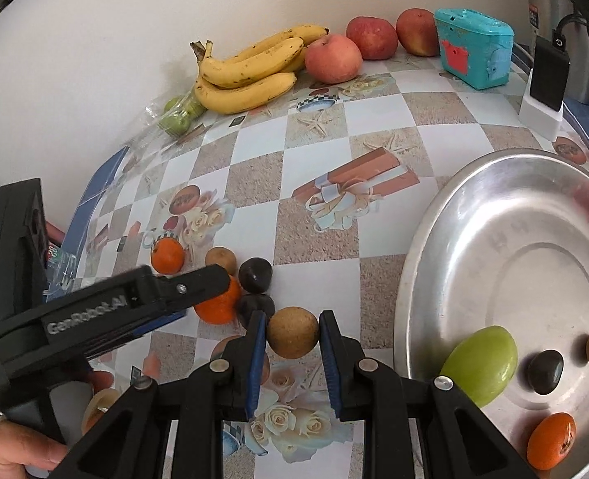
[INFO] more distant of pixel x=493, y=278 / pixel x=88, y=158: Pixel x=88, y=158
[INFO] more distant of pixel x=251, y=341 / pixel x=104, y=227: Pixel x=104, y=227
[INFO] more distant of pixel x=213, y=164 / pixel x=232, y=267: Pixel x=213, y=164
